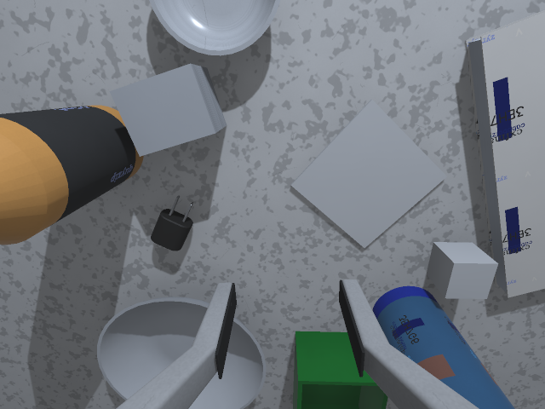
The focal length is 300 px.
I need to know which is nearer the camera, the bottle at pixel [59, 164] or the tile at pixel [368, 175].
The bottle, by the look of it.
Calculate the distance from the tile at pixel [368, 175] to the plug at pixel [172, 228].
Straight line: 172 millimeters.
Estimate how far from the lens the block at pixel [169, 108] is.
193 millimeters or so.
